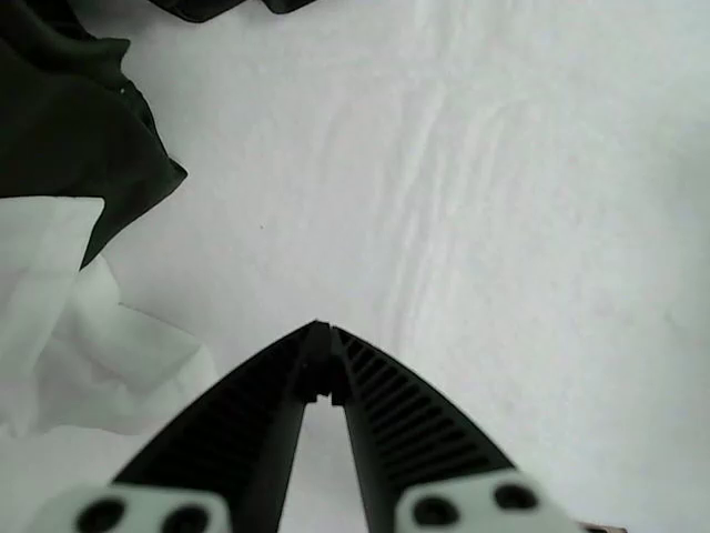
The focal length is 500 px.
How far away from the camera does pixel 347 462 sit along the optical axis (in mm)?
250

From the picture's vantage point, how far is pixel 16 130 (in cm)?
13.4

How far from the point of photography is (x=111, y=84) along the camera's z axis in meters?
0.164

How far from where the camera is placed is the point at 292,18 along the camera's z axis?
174mm

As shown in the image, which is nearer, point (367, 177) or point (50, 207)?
point (50, 207)

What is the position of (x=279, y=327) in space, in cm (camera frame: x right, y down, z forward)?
(-3.4, 2.6, 22.1)

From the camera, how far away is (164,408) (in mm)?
215

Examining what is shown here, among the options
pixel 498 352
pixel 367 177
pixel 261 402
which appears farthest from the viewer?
pixel 498 352

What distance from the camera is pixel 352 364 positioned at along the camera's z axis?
115mm

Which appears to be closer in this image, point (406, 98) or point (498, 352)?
point (406, 98)

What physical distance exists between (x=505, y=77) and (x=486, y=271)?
7.6 cm

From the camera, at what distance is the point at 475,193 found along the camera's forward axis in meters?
0.198

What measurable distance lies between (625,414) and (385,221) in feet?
0.490

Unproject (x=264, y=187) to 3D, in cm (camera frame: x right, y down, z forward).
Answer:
(-3.6, -3.2, 19.8)

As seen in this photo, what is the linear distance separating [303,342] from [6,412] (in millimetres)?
156

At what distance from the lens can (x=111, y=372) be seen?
209 mm

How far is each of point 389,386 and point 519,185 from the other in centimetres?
12.1

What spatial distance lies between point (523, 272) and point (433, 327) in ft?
0.146

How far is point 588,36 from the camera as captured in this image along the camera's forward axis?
176 mm

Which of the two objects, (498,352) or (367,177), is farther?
(498,352)

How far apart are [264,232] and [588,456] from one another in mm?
191

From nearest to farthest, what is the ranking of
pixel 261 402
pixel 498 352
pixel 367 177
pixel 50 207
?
pixel 261 402 → pixel 50 207 → pixel 367 177 → pixel 498 352

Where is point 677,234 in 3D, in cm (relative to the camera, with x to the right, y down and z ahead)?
(13.0, -1.3, 20.3)
